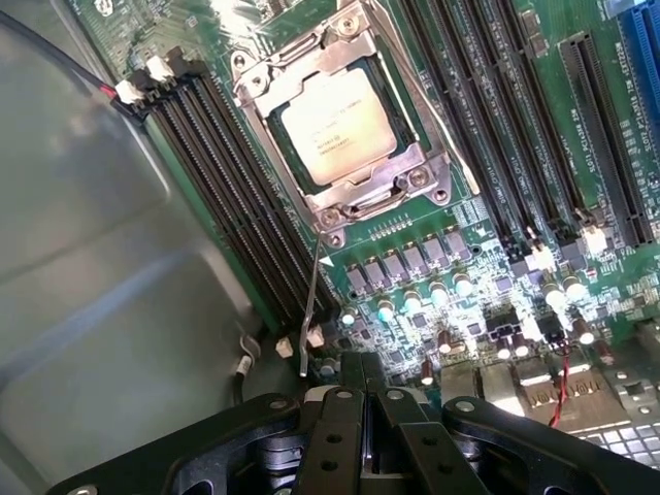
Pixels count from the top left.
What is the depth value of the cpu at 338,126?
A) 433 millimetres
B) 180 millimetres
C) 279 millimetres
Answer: B
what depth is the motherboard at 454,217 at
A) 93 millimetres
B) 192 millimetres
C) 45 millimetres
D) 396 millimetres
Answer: B
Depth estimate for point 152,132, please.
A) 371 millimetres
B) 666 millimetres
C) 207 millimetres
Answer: C
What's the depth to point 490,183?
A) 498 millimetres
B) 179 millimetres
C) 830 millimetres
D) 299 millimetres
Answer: B
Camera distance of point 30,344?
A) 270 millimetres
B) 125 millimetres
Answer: B
